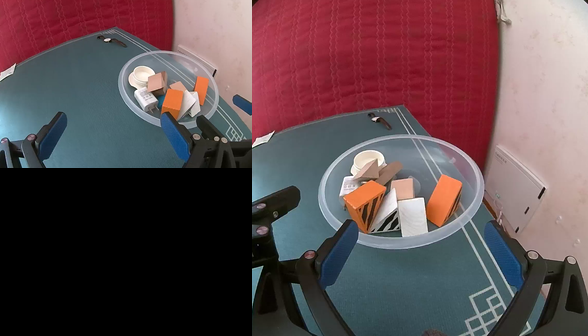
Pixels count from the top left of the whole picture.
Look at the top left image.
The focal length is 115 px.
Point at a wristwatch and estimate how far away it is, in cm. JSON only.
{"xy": [111, 40], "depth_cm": 45.4}
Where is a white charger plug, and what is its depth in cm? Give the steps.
Position in the image: (145, 99)
Edges: (139, 88), (153, 109)
Apparent size = sqrt((153 - 139)**2 + (109 - 88)**2) = 25 px
Physical size ~ 4.7 cm
Depth = focal length * physical size / apparent size = 115 * 4.7 / 25 = 21.6 cm
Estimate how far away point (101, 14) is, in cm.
56.0
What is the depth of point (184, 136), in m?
0.064
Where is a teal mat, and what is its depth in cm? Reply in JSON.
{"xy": [84, 97], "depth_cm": 25.2}
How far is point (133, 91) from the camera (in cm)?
24.3
